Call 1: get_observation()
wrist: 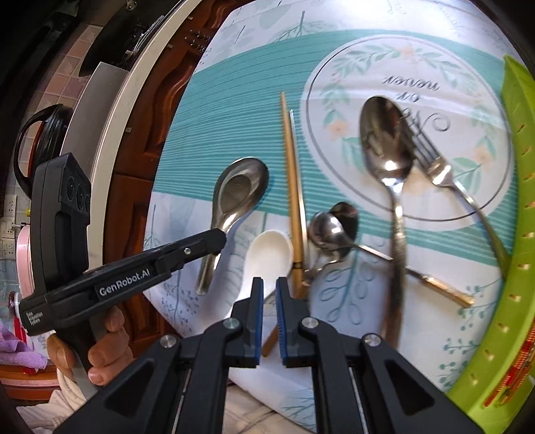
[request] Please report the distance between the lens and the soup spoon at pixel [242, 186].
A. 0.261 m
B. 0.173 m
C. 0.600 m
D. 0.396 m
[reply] B
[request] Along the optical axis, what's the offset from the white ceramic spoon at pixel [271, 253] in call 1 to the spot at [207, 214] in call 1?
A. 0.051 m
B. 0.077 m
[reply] A
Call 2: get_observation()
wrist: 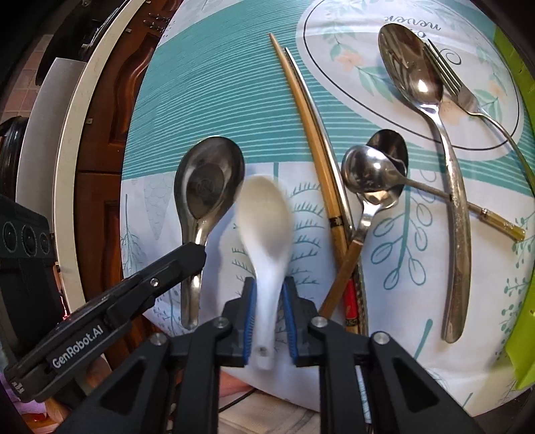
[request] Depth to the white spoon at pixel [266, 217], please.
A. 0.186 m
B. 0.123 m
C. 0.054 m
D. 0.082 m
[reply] B
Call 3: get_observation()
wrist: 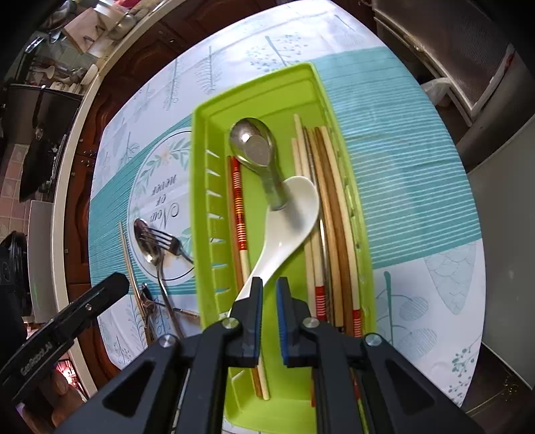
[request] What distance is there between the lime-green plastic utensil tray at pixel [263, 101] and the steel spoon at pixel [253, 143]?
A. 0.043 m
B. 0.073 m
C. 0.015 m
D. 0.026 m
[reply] A
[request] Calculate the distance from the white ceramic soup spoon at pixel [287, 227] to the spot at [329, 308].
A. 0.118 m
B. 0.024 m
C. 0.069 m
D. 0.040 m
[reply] C
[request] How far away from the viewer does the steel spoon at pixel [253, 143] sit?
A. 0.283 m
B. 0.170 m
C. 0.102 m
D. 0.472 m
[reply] B
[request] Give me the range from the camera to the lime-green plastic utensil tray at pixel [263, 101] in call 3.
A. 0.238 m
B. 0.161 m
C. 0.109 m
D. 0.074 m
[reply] B
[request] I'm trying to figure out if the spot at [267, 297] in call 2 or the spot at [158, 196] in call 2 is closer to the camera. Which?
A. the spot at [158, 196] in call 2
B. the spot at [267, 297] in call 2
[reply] B
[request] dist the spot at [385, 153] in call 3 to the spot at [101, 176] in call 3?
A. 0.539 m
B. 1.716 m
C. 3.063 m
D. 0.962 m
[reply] A
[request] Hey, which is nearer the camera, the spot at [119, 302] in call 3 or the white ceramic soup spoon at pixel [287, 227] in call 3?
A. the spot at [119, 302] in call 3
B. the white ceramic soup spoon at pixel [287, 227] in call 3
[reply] B
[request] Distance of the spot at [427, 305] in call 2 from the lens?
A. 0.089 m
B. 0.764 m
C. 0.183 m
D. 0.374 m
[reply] A
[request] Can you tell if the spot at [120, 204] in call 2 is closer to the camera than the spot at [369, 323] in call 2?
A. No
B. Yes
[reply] A
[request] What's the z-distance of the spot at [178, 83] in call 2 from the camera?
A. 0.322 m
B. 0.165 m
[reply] B
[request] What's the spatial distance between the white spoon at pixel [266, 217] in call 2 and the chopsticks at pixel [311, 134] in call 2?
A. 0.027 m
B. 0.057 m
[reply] B
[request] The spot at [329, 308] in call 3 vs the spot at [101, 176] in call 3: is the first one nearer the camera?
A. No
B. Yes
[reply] B
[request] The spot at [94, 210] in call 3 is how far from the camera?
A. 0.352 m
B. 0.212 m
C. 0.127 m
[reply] A
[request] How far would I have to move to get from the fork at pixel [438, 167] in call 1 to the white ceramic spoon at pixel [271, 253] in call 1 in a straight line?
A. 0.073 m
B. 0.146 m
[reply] B
